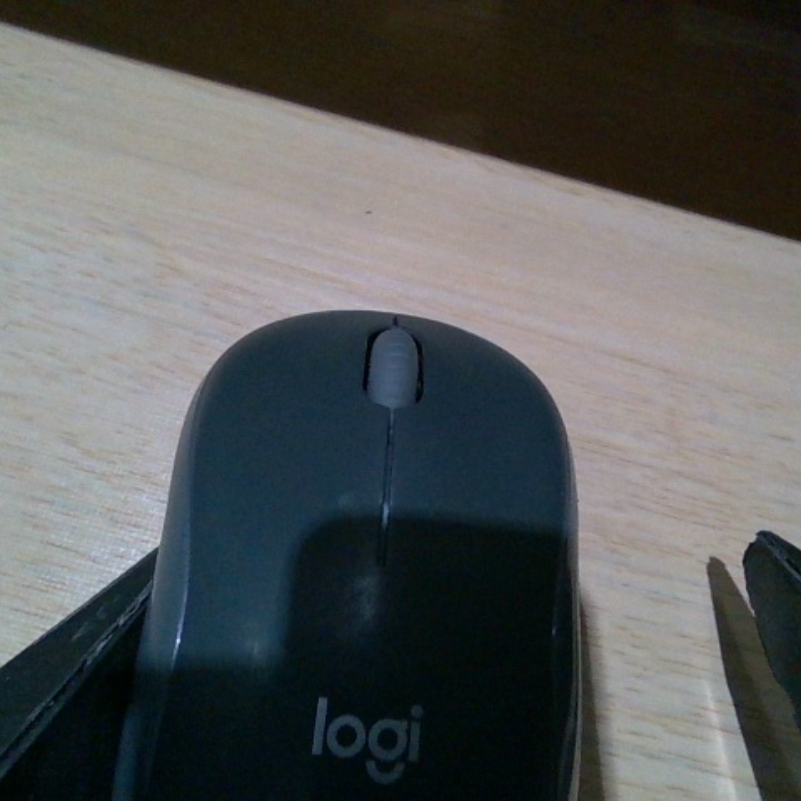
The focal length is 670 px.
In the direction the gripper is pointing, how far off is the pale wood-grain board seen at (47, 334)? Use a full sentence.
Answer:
Depth-wise, along the approach, the pale wood-grain board seen at (47, 334) lies in front of the fingers by 3.3 cm.
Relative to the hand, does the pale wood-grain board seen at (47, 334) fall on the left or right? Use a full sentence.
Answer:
Relative to my fingers, the pale wood-grain board seen at (47, 334) is on my left.
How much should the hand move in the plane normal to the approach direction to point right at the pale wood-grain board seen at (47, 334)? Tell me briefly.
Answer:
You'd move 7.4 cm left and 2.2 cm up.
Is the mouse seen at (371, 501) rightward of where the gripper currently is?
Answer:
no
